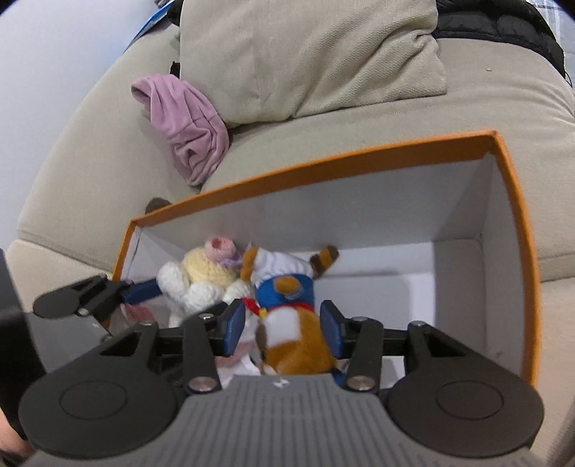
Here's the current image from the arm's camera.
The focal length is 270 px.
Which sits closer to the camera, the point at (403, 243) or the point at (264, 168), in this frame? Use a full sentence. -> The point at (403, 243) and the point at (264, 168) differ in depth, and the closer of them is the point at (403, 243).
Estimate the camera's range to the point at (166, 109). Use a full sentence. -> The point at (166, 109) is at a depth of 34.8 cm.
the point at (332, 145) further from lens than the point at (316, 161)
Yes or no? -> Yes
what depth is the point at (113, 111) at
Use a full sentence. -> The camera sees the point at (113, 111) at a depth of 38.3 cm.
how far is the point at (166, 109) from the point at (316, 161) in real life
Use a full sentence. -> The estimated distance from the point at (166, 109) to the point at (316, 161) is 33.9 cm.
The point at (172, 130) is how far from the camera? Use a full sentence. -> The point at (172, 130) appears at a camera distance of 35.6 cm.
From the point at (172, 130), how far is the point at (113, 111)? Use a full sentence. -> The distance from the point at (172, 130) to the point at (113, 111) is 17.4 cm.
